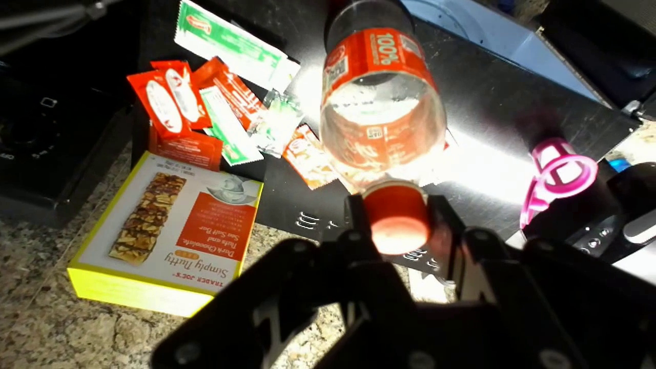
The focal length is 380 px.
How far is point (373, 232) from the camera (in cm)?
15.9
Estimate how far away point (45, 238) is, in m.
0.45
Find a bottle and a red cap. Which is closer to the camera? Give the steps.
Bottle: pixel (383, 116), depth ~ 19.1 cm
Red cap: pixel (395, 205), depth ~ 16.0 cm
Depths: 16.0 < 19.1
Closer: red cap
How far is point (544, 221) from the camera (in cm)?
56.0
